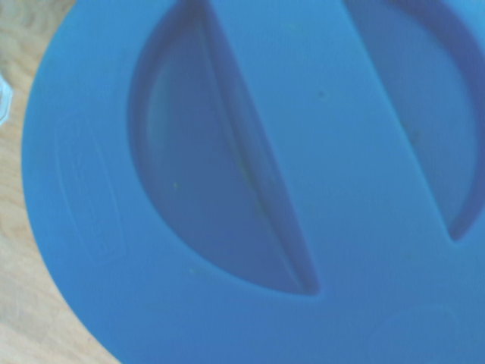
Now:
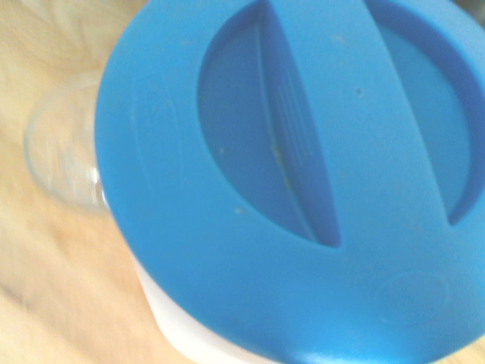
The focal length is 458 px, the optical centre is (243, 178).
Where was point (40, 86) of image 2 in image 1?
out of view
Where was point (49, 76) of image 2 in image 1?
out of view
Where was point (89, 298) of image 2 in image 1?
out of view
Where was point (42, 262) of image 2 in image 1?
out of view
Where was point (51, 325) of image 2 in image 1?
out of view
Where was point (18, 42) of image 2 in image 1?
out of view
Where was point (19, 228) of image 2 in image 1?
out of view
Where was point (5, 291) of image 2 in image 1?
out of view
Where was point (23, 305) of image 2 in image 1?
out of view
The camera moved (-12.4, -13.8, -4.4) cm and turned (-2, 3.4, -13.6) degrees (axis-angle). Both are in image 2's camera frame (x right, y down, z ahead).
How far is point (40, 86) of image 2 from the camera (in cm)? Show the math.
In image 1: out of view, so can't triangulate
Estimated depth ≈ 39.9 cm
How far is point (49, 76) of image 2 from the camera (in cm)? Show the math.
In image 1: out of view, so can't triangulate
Estimated depth ≈ 40.2 cm
